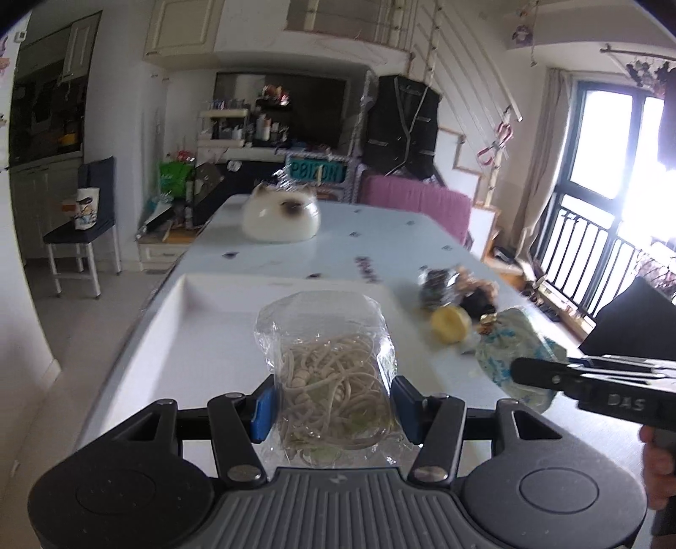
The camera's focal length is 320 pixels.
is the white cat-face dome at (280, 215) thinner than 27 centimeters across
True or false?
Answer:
true
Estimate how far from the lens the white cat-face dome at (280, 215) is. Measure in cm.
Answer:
61.9 centimeters
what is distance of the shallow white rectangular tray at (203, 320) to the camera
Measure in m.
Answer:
0.376 meters
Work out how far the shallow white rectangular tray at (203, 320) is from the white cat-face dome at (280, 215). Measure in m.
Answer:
0.323 meters
